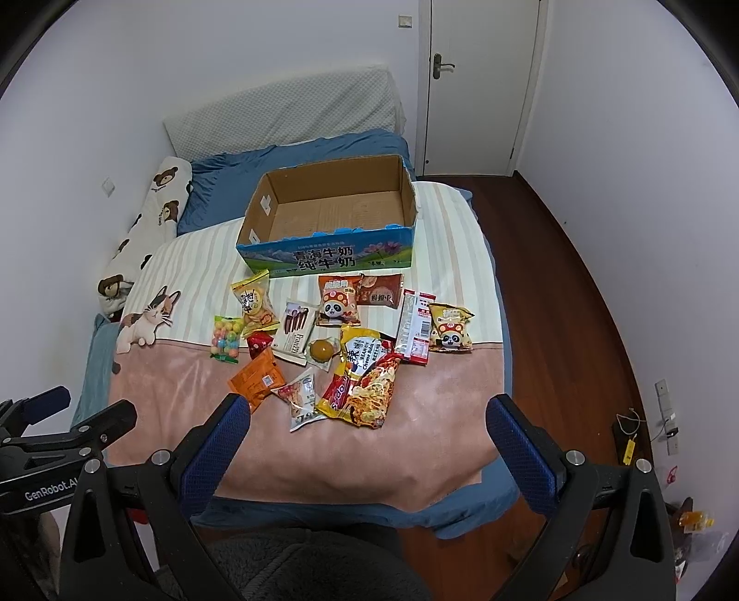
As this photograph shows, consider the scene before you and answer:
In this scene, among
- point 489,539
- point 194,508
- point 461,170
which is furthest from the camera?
point 461,170

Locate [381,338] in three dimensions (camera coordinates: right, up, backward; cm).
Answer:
(0.7, -3.0, -46.1)

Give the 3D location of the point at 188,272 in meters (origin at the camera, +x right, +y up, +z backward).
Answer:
(-0.431, 0.107, -0.529)

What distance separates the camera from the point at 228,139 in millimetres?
1135

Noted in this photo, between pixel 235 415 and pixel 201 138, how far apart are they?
1.683 metres

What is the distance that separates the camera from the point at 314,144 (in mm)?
1250

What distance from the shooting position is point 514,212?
1.647 m

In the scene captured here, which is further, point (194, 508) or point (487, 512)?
point (487, 512)

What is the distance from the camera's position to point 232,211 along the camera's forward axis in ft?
3.348

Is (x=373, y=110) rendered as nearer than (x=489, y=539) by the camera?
No

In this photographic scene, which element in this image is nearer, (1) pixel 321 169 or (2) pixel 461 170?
(1) pixel 321 169

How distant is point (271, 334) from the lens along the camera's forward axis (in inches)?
18.85

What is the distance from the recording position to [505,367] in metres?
0.466

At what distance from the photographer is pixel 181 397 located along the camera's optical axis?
0.419 meters

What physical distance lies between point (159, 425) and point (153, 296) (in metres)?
0.294

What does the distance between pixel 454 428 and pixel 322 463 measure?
8.41 inches

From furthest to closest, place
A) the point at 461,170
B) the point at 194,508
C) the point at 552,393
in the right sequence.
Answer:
the point at 461,170
the point at 552,393
the point at 194,508

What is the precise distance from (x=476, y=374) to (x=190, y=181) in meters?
1.509

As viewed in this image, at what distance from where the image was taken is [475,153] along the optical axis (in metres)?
1.624

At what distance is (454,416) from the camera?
410 millimetres

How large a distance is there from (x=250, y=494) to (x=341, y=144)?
1484mm

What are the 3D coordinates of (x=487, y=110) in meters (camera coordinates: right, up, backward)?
(0.693, 1.321, -1.305)

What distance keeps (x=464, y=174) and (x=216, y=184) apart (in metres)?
1.640
